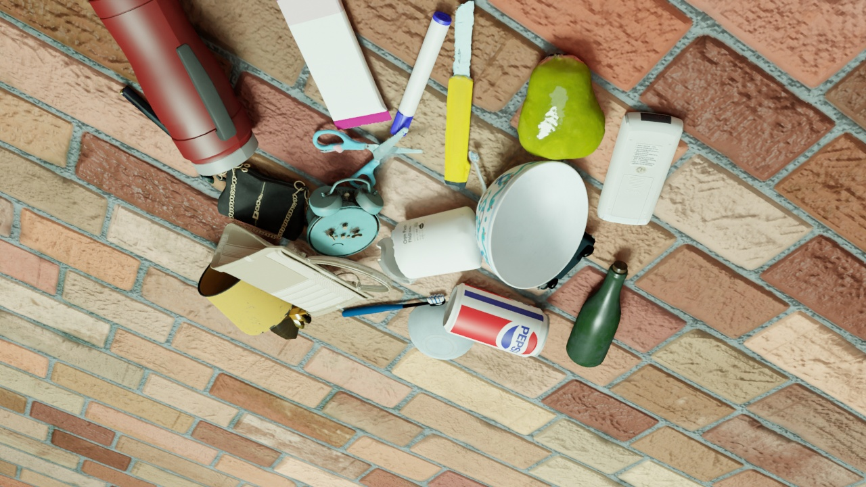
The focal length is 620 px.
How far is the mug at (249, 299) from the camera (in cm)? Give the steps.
Edge pixels: (200, 277), (289, 320)
Physical size across the line of sight ~ 13.8 cm
Size in pixels = sqrt((289 - 200)**2 + (320 - 277)**2) = 99 px
Distance from the camera = focal length * physical size / size in pixels = 620 * 13.8 / 99 = 86.4 cm
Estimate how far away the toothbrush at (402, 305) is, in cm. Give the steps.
Edge pixels: (341, 314), (445, 298)
Physical size across the line of sight ~ 15.3 cm
Size in pixels = sqrt((445 - 341)**2 + (314 - 298)**2) = 105 px
Distance from the camera = focal length * physical size / size in pixels = 620 * 15.3 / 105 = 90.3 cm
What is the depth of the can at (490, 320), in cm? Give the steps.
Edge pixels: (446, 304), (546, 337)
Physical size across the line of sight ~ 14.3 cm
Size in pixels = sqrt((546 - 446)**2 + (337 - 304)**2) = 105 px
Distance from the camera = focal length * physical size / size in pixels = 620 * 14.3 / 105 = 84.4 cm
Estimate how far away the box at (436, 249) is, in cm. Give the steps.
Edge pixels: (380, 258), (476, 237)
Physical size across the line of sight ~ 12.3 cm
Size in pixels = sqrt((476 - 380)**2 + (258 - 237)**2) = 98 px
Distance from the camera = focal length * physical size / size in pixels = 620 * 12.3 / 98 = 77.8 cm
